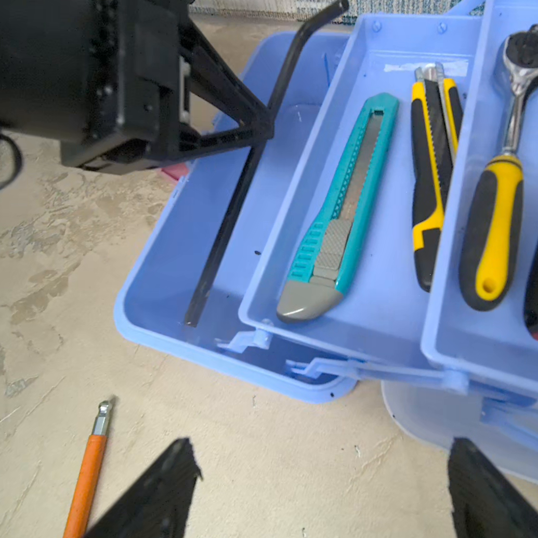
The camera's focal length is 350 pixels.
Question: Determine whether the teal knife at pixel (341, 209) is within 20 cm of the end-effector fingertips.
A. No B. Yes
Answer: B

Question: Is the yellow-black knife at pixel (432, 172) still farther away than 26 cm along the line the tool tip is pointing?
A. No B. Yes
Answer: A

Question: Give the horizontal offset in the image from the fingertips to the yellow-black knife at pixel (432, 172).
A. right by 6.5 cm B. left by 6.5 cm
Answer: A

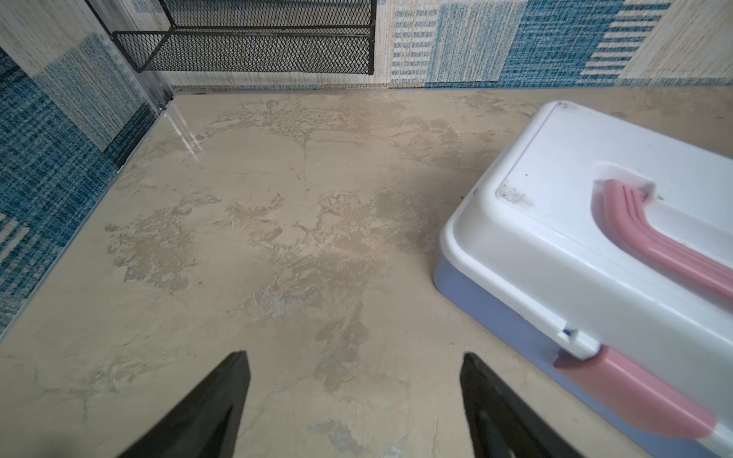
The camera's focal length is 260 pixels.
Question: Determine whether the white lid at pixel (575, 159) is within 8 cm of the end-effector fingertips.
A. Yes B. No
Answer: B

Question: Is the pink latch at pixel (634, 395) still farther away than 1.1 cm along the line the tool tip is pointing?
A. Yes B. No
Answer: A

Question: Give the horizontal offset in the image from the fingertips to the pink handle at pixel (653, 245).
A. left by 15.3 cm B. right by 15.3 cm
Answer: B

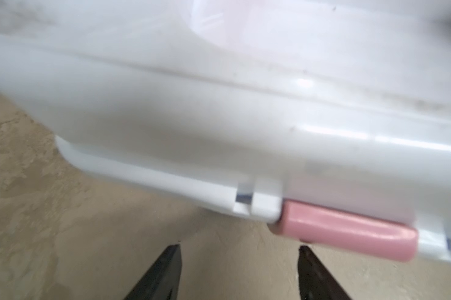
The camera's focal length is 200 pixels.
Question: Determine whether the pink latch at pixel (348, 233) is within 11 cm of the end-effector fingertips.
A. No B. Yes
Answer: B

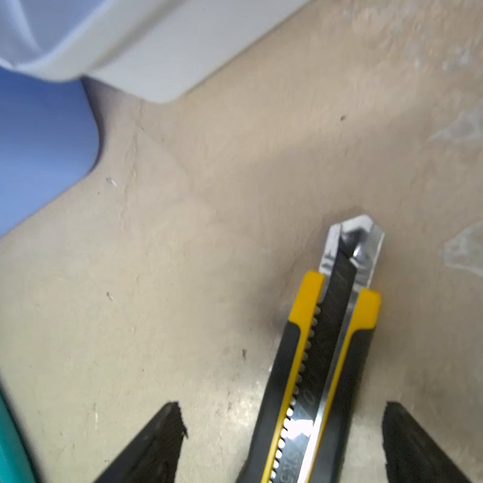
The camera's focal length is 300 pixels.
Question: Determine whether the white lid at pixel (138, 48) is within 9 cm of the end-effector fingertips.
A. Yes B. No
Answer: B

